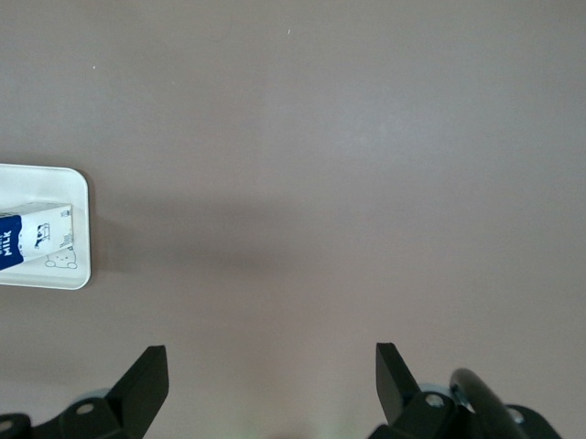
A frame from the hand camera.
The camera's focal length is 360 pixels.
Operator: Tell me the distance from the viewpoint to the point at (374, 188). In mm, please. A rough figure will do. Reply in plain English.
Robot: Maybe 589 millimetres.
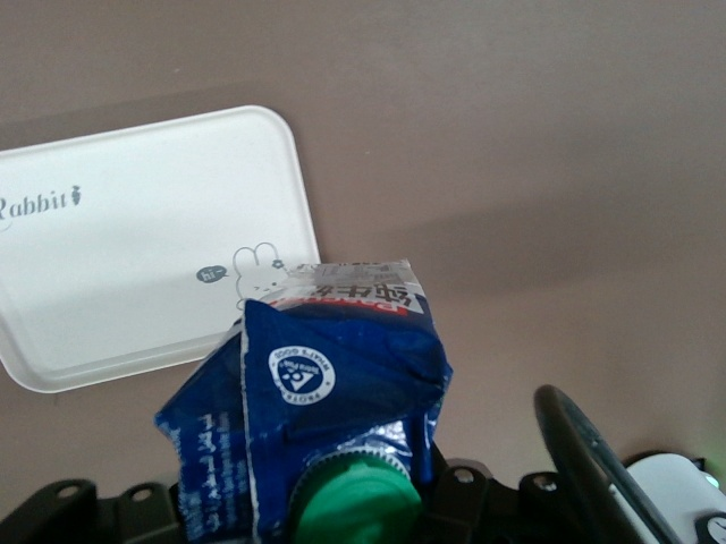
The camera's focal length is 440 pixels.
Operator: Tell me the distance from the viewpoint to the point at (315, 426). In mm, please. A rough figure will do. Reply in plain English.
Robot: Maybe 103 millimetres.
